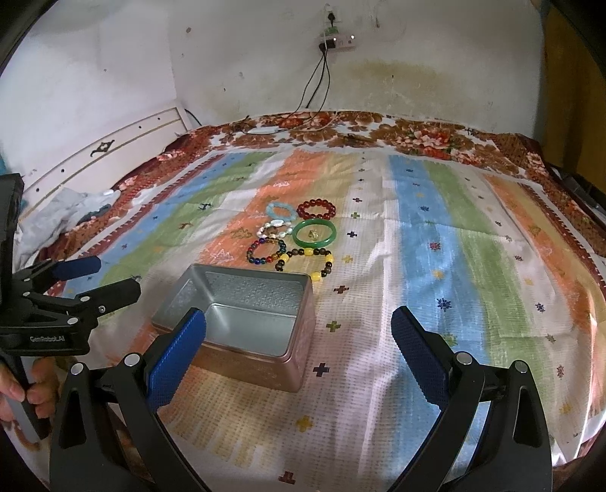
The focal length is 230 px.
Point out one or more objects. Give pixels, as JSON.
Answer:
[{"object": "box", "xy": [299, 303]}]

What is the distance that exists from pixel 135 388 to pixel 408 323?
0.11m

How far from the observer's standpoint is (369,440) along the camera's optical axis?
13.9cm

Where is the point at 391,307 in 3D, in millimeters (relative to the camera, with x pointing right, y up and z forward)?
(105, -71, 254)

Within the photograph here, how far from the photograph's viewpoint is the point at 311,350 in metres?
0.22

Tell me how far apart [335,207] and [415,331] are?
371 millimetres

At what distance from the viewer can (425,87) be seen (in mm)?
764

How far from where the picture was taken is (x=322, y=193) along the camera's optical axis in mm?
496

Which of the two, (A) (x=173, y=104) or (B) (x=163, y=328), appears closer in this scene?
(B) (x=163, y=328)

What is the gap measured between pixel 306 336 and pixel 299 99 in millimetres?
1122

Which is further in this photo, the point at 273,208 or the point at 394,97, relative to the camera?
the point at 394,97

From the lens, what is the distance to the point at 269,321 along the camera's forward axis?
9.97 inches

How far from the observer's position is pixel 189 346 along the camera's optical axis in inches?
3.41

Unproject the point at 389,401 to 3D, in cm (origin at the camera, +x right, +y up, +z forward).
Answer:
(8.0, -14.0, 16.7)

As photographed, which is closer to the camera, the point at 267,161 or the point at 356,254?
the point at 356,254

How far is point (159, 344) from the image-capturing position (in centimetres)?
7.3

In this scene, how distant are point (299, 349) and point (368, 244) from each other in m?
0.22

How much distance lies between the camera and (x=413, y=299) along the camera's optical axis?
0.26 metres
